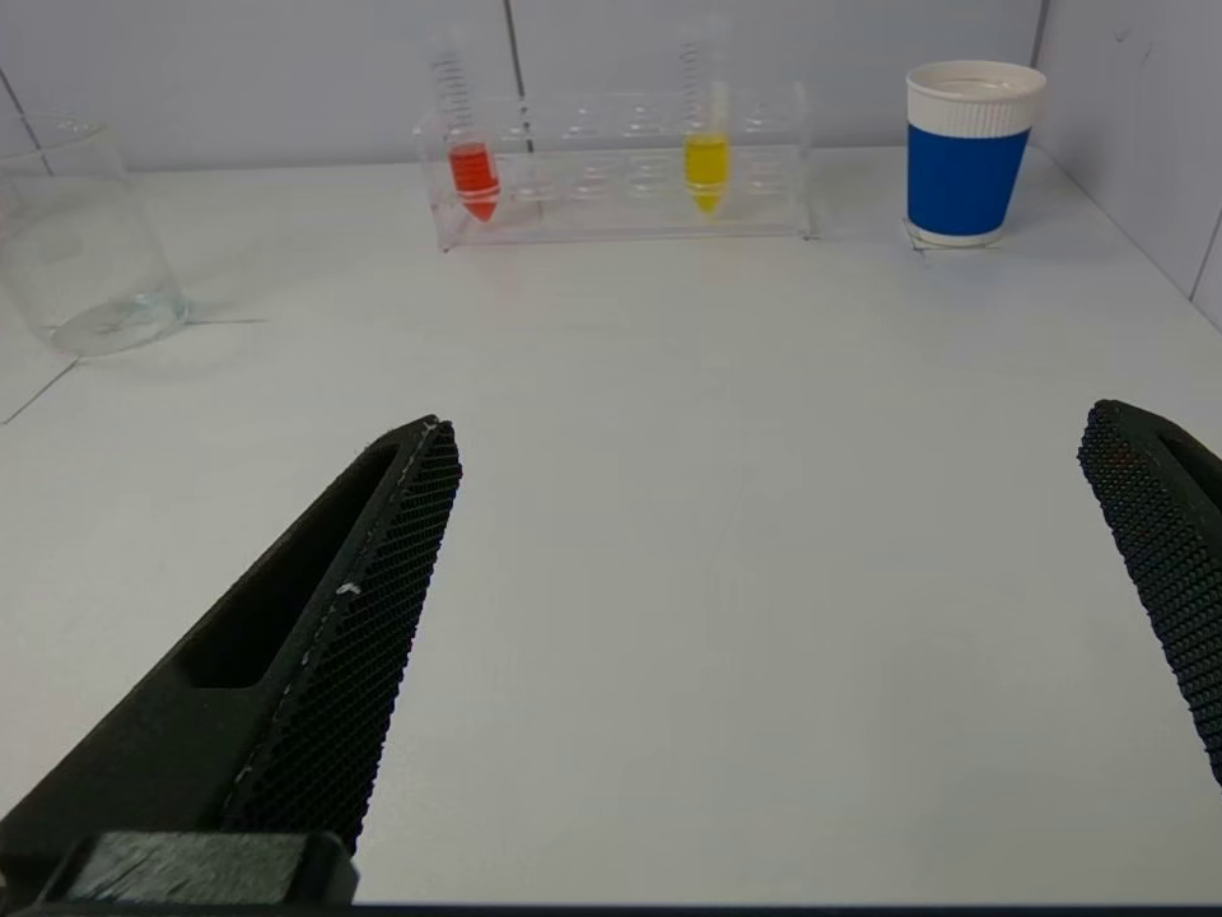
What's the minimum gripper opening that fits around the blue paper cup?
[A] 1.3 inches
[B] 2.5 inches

B

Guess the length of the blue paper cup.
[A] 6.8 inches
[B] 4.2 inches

B

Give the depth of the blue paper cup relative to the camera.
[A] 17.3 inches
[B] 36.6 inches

A

